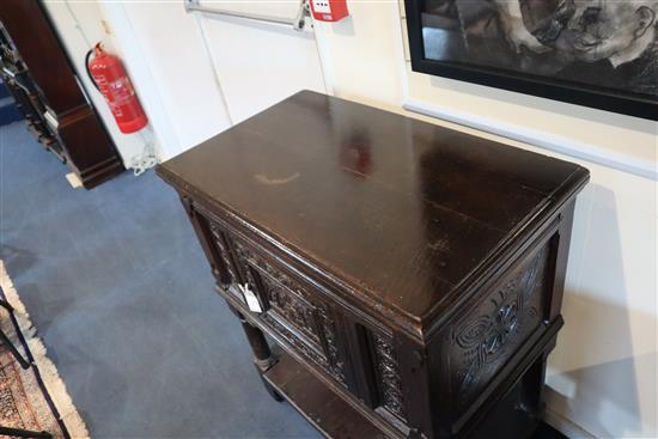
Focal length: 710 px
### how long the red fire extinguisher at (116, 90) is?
0.44m.

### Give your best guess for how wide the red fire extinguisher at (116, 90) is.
0.14m.

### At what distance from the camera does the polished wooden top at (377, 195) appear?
1.51m.

